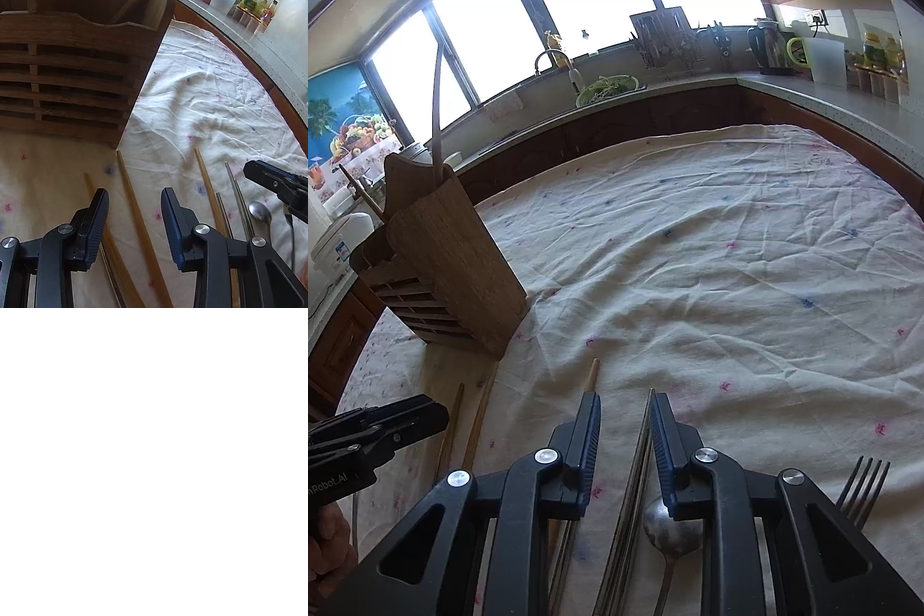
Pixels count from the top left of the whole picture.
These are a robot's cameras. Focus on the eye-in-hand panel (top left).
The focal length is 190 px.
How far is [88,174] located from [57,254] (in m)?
0.101

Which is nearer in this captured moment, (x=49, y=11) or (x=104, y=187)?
(x=49, y=11)

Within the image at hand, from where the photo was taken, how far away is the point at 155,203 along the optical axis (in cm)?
16.7

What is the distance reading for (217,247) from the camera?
7.1 centimetres

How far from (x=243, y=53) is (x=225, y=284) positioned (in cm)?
64.9

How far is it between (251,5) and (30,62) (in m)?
1.312

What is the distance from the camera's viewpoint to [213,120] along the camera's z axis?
0.851 ft

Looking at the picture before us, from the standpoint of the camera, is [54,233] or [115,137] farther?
[115,137]

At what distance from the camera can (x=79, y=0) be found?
10.7 centimetres

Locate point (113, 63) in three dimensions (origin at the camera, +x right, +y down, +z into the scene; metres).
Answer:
(-0.024, -0.054, 0.106)

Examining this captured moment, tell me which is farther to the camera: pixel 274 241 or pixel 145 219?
pixel 274 241

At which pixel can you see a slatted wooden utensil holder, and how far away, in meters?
(48, 76), 0.104 meters

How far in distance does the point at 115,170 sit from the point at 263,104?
0.360 metres

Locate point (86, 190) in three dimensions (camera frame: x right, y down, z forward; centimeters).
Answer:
(-5.4, 3.0, 14.9)

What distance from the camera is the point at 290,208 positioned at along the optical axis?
0.133 meters

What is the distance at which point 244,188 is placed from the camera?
0.216 metres

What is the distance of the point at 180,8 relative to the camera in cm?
73.0

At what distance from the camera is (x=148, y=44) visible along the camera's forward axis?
99 millimetres

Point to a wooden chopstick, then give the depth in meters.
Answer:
(139,220), 0.152 meters
